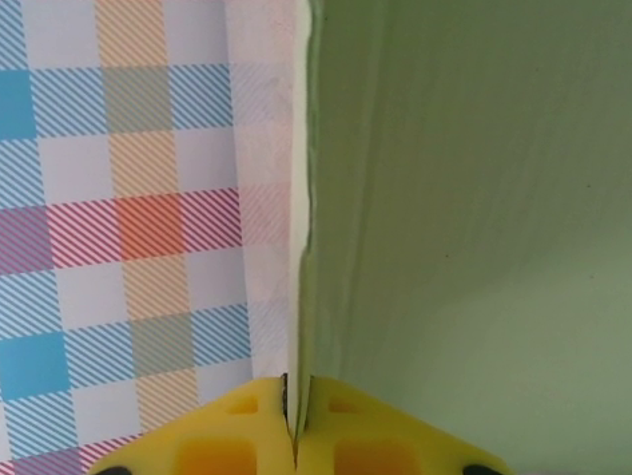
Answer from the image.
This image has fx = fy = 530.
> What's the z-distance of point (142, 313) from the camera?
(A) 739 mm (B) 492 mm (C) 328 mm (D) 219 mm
(A)
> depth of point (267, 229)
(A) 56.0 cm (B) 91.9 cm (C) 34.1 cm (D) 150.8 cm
(A)
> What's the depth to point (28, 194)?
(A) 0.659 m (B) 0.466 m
(A)
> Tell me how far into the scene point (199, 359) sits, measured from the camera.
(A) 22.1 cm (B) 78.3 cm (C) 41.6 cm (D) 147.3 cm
(B)
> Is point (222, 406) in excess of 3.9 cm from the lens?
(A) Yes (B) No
(A)
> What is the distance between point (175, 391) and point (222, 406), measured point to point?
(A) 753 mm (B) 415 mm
(A)
